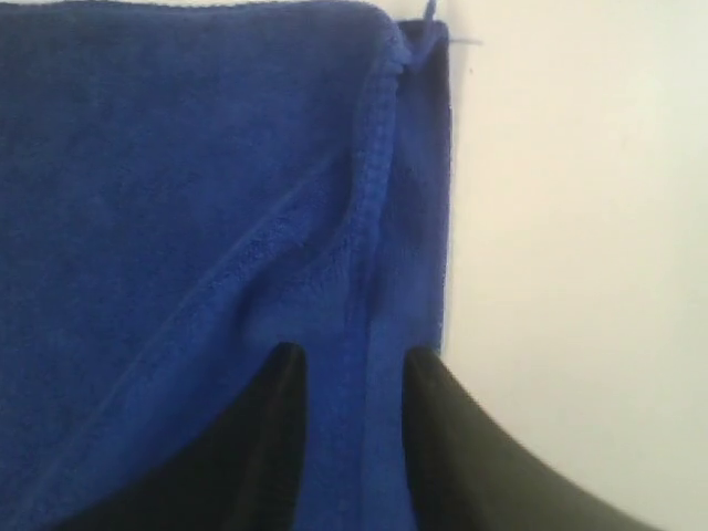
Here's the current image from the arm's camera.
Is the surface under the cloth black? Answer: No, it's a pale, whitish colour.
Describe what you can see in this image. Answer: A blue cloth, which looks like a towel, lies on a plain pale surface with a fold running along its right side. Two dark, blurry gripper fingers reach in from the bottom of the view. The surface to the right of the cloth is empty.
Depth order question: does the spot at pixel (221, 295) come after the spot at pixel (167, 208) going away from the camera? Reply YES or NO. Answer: NO
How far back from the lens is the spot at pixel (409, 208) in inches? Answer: 6.5 inches
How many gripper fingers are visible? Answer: There are two gripper fingers visible.
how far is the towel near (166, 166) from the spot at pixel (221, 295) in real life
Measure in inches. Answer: 2.2 inches
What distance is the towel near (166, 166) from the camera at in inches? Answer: 7.2 inches
